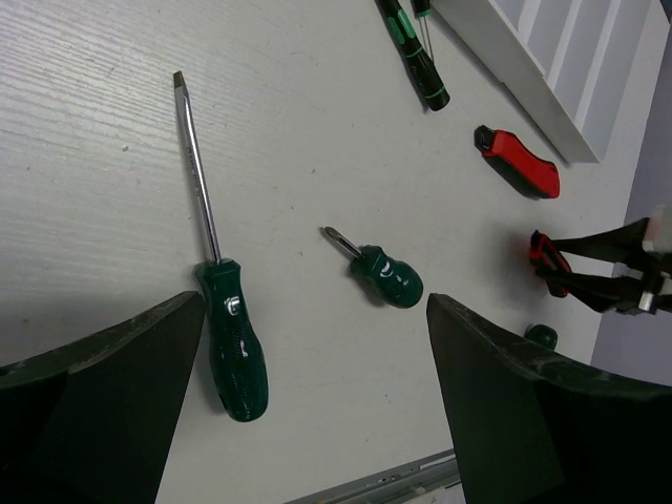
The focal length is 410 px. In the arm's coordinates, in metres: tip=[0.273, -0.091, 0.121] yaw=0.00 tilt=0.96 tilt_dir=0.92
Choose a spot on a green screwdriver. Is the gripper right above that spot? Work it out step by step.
Green screwdriver: at (232, 348)
Where the gripper would land: (197, 262)
Gap right in the image ≈ 0.010 m
Gap up in the image ≈ -0.047 m
Image right, in the arm's axes = (cos(yaw), sin(yaw)) = (cos(0.00), sin(0.00)) = (1.000, 0.000)
Image up, in the arm's axes = (-sin(yaw), cos(yaw)) = (0.000, 1.000)
Move = gap right · image right + gap up · image up = 0.010 · (1.000, 0.000) + (-0.047) · (0.000, 1.000) = (0.010, -0.047) m
New position = tip + move = (0.273, -0.091) + (0.010, -0.047) = (0.283, -0.138) m
Distance to move = √(0.010² + (-0.047)²) = 0.048 m
Lined up (within 0.02 m)? 0.048 ≥ 0.02, so no
